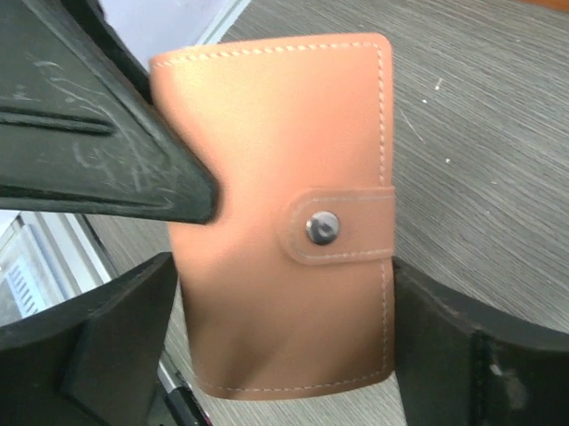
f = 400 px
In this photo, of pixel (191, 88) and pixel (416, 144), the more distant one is pixel (416, 144).
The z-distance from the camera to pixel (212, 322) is 12.1 cm.
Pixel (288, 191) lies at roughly 11.3 cm from the camera.
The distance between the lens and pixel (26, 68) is 10.5 cm.
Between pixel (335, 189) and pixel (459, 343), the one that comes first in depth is pixel (459, 343).
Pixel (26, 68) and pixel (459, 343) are 12.6 cm apart.
